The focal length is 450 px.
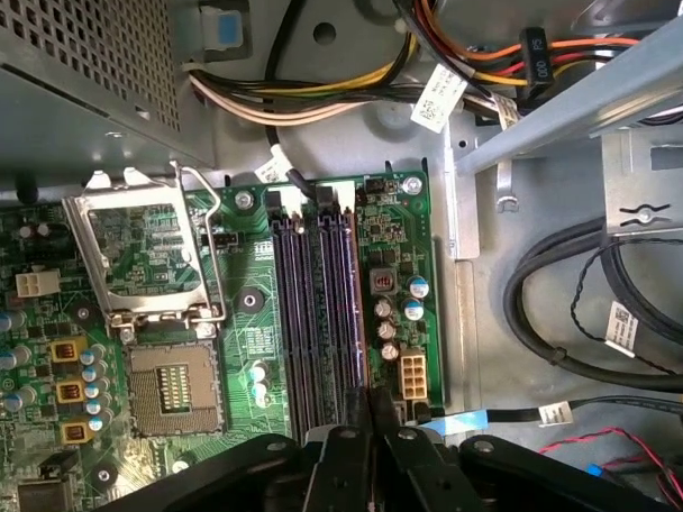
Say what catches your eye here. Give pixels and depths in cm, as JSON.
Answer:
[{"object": "open processor socket", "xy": [174, 390], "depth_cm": 19.5}]

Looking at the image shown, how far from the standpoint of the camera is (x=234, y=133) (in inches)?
7.87

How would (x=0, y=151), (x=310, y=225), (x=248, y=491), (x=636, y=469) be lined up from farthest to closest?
1. (x=636, y=469)
2. (x=310, y=225)
3. (x=0, y=151)
4. (x=248, y=491)

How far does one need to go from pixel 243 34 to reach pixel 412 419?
18.1 centimetres

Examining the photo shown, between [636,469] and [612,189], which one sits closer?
[612,189]

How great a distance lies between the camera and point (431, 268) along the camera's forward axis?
0.193 meters

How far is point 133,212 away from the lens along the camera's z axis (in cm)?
19.2

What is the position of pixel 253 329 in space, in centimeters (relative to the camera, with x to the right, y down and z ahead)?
(-3.9, 3.2, 19.5)

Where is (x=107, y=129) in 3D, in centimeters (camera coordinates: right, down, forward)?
(-6.3, -3.4, 11.9)

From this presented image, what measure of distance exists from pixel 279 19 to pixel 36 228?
5.50 inches

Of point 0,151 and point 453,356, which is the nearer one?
point 0,151

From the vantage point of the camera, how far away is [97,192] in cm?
16.7

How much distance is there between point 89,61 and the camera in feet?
0.336

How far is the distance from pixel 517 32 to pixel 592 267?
4.29 inches

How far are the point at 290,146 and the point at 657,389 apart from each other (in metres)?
0.185

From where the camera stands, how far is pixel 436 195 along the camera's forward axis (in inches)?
7.84

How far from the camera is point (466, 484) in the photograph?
0.286ft

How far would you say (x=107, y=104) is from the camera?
0.357 ft
